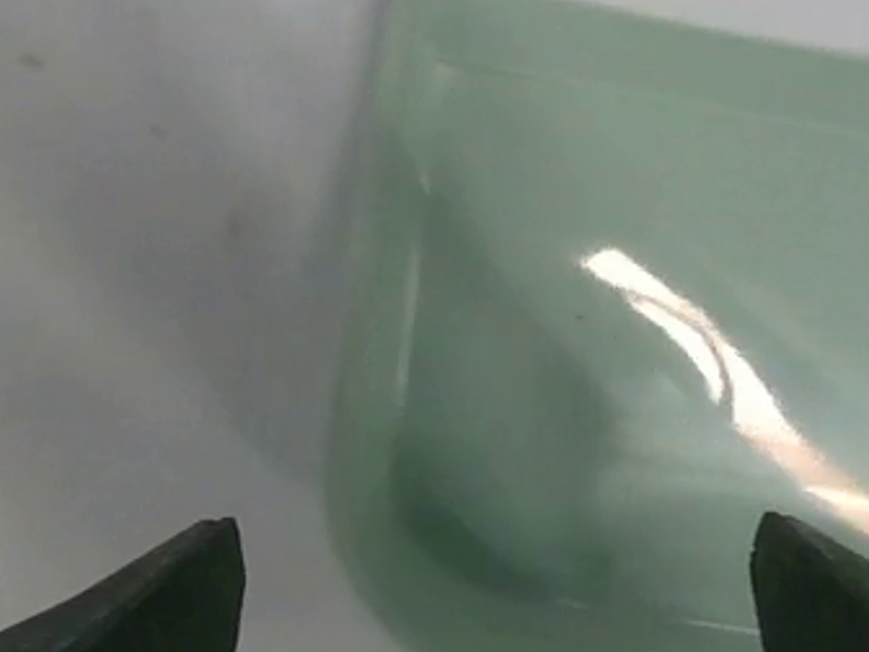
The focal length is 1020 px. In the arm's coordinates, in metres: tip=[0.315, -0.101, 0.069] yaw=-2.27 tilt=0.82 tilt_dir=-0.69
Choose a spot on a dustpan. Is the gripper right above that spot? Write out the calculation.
Dustpan: at (689, 283)
Spot straight below the gripper: (502, 492)
Offset right in the image ≈ 0.036 m
Offset up in the image ≈ 0.041 m
Image right, in the arm's axes = (cos(yaw), sin(yaw)) = (cos(-2.27), sin(-2.27)) = (-0.644, -0.765)
Image up, in the arm's axes = (-sin(yaw), cos(yaw)) = (0.765, -0.644)
Move = offset right · image right + offset up · image up = 0.036 · (-0.644, -0.765) + 0.041 · (0.765, -0.644) = (0.008, -0.054) m
New position = tip + move = (0.315, -0.101) + (0.008, -0.054) = (0.323, -0.155) m
Length of the move = √(0.008² + (-0.054)²) = 0.055 m
Lined up (within 0.02 m)? 0.055 ≥ 0.02, so no
